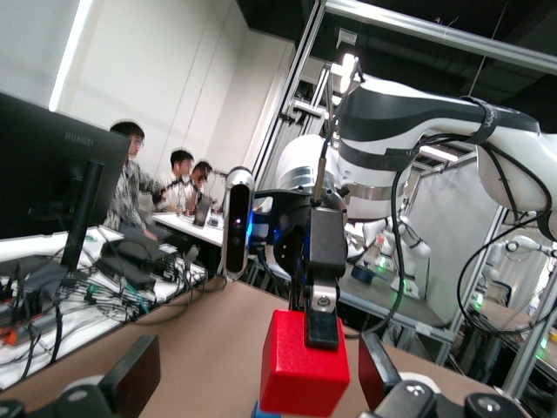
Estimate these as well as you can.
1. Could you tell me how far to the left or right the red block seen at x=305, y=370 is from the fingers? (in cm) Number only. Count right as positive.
2.8
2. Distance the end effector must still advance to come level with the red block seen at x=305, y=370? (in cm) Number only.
8.6
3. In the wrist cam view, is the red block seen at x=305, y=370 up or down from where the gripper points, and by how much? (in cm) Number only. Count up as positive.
-6.5
